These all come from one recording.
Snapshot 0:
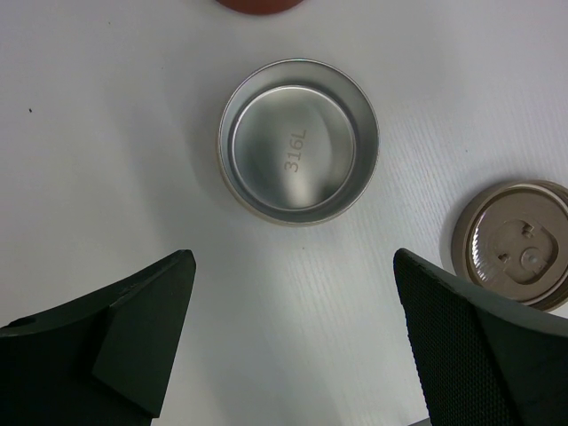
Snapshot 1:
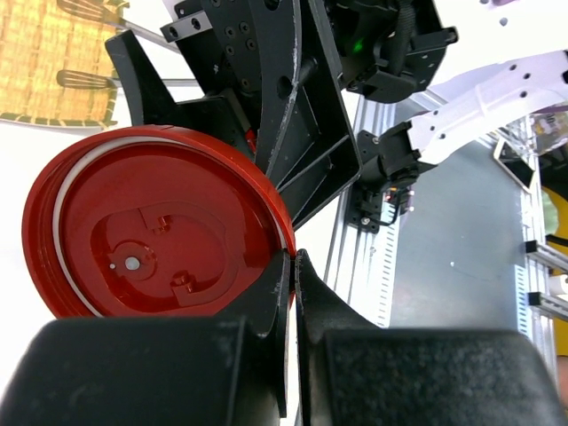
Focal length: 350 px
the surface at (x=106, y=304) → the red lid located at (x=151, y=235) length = 46 millimetres
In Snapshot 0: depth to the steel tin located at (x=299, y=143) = 276 millimetres
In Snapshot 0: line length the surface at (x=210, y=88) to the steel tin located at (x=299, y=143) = 82 millimetres
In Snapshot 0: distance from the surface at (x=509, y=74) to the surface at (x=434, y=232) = 146 millimetres
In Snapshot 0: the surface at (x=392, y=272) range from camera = 298 millimetres
